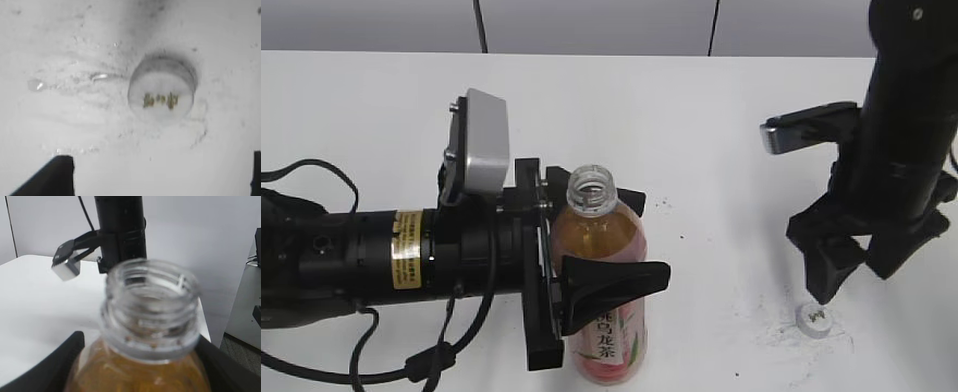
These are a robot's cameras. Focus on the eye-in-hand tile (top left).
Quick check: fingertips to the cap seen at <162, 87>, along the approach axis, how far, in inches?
1.8 in or so.
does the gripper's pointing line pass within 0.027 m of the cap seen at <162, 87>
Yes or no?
yes
